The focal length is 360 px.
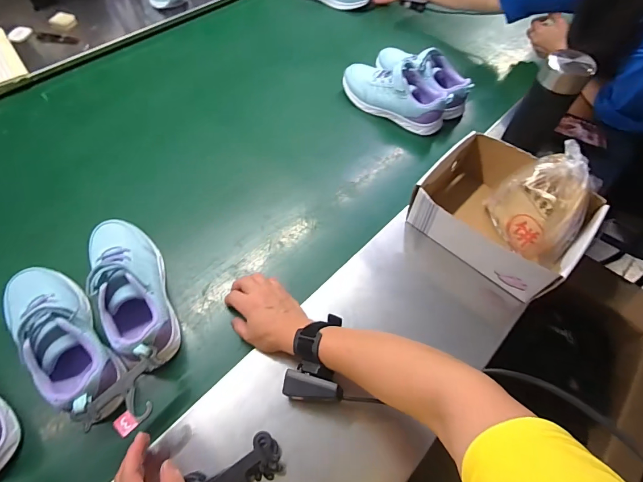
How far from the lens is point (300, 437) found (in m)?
0.45

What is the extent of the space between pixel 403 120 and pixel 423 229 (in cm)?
28.2

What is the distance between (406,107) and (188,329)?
58.4 centimetres

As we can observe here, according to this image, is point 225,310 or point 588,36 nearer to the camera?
point 225,310

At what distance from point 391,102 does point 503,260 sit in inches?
15.95

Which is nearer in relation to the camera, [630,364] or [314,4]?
[630,364]

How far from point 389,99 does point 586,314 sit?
660 millimetres

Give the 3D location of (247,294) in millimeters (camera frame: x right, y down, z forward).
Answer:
(-103, 73, 499)

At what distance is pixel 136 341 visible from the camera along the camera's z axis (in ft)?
1.45

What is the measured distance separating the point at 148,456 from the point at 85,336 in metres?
0.17

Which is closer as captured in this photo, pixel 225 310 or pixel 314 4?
pixel 225 310

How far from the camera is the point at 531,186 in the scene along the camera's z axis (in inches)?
20.49

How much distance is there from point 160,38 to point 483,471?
111.5 centimetres

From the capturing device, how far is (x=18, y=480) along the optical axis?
43.8 cm

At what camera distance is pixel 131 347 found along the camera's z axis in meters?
0.44

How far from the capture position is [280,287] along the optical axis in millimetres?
525

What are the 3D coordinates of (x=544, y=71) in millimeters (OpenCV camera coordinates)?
(315, -238, 511)

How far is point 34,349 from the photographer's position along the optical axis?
0.44 metres

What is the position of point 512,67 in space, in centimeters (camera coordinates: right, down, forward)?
(50.4, -45.7, 95.8)

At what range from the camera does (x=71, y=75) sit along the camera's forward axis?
2.665 feet

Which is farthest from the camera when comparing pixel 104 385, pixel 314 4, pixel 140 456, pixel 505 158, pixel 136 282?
pixel 314 4

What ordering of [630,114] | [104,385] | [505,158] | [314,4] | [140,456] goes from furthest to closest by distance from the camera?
[314,4]
[630,114]
[505,158]
[104,385]
[140,456]

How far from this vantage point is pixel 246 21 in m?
1.03
